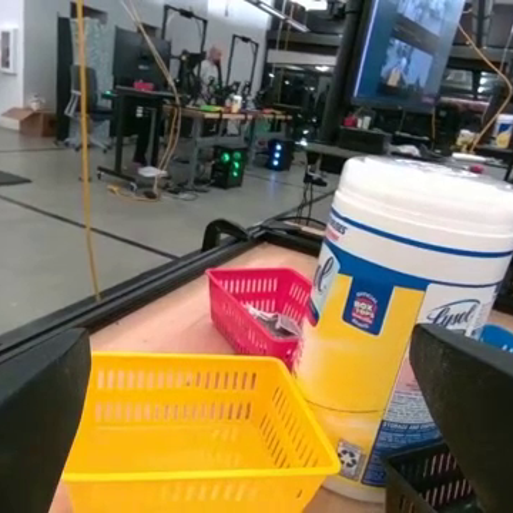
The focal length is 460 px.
Query: Lateral offset direction of the yellow tray at [203, 441] relative to the TCP: left or right?
Result: left
Query: What distance along the pointing axis separates the jaws from the yellow tray at [203, 441] in cm? Round it.
Result: 17 centimetres
